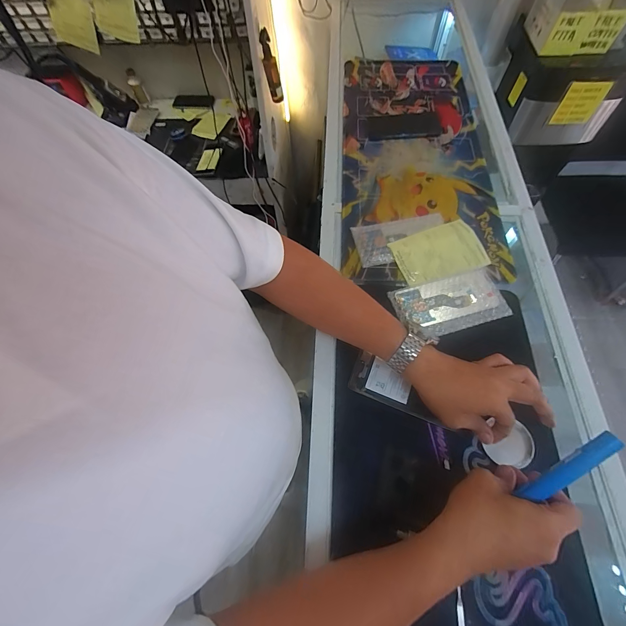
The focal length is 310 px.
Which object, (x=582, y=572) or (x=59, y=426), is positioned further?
(x=582, y=572)

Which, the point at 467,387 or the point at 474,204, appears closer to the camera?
the point at 467,387

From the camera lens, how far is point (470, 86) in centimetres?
83.1

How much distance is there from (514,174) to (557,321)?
0.328 meters

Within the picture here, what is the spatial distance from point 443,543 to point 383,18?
139.9cm

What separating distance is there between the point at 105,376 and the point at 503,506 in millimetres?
360

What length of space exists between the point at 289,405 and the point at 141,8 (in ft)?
4.210

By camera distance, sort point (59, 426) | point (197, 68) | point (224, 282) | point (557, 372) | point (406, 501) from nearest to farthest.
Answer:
point (59, 426), point (224, 282), point (406, 501), point (557, 372), point (197, 68)

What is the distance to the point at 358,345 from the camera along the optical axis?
405 millimetres

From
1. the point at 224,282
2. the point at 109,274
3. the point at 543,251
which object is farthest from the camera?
the point at 543,251

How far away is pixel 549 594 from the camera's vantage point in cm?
35.1

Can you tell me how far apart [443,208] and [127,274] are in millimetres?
565

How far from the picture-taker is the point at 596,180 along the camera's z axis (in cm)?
162.2

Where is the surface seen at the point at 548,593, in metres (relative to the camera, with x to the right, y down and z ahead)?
(0.269, 0.320, 0.352)

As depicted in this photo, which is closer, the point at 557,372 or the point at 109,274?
the point at 109,274

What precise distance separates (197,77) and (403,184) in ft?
3.803

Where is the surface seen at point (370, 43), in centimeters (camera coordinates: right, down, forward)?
(19.9, -93.8, 106.8)

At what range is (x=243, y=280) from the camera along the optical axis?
1.210 ft

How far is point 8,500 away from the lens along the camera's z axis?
0.152 meters

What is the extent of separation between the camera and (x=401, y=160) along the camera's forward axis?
0.658 metres

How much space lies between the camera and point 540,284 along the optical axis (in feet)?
1.792

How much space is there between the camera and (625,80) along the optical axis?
87.5 centimetres

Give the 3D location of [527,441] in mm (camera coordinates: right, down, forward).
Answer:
(287, 172, 411)
